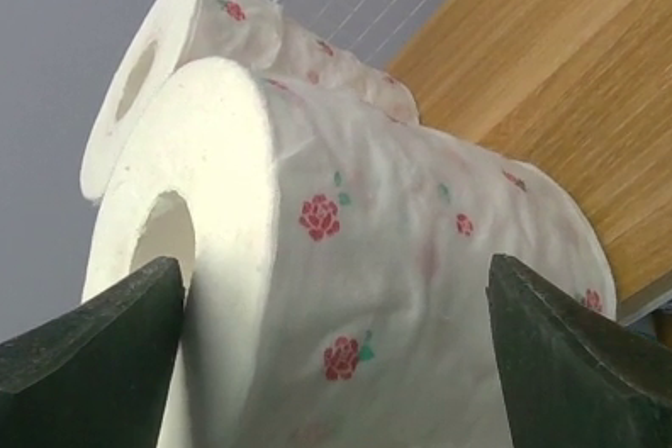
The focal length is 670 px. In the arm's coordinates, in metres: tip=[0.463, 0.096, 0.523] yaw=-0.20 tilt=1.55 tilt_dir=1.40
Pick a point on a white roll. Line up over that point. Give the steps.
White roll: pixel (335, 233)
Spot straight below the gripper: (337, 274)
Gap right in the picture ≈ 0.015 m
Gap up in the picture ≈ -0.001 m
Picture right, in the arm's axes = (cos(yaw), sin(yaw)) = (cos(-0.20), sin(-0.20)) = (0.980, -0.199)
Picture up, in the arm's axes = (-sin(yaw), cos(yaw)) = (0.199, 0.980)
Move = gap right · picture right + gap up · picture up = 0.015 · (0.980, -0.199) + (-0.001) · (0.199, 0.980) = (0.015, -0.004) m
Goal = tip + move = (0.463, 0.096) + (0.015, -0.004) = (0.478, 0.092) m
Length of the move = √(0.015² + (-0.004)²) = 0.016 m
Lined up before moving (within 0.02 m)? 0.016 < 0.02, so yes
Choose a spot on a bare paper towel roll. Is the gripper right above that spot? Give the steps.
Bare paper towel roll: pixel (202, 14)
Spot straight below the gripper: (337, 274)
Gap right in the picture ≈ -0.053 m
Gap up in the picture ≈ 0.128 m
Picture right, in the arm's axes = (cos(yaw), sin(yaw)) = (cos(-0.20), sin(-0.20)) = (0.980, -0.199)
Picture up, in the arm's axes = (-sin(yaw), cos(yaw)) = (0.199, 0.980)
Move = gap right · picture right + gap up · picture up = -0.053 · (0.980, -0.199) + 0.128 · (0.199, 0.980) = (-0.026, 0.136) m
Goal = tip + move = (0.463, 0.096) + (-0.026, 0.136) = (0.437, 0.232) m
Length of the move = √((-0.026)² + 0.136²) = 0.138 m
Lined up (within 0.02 m)? 0.138 ≥ 0.02, so no
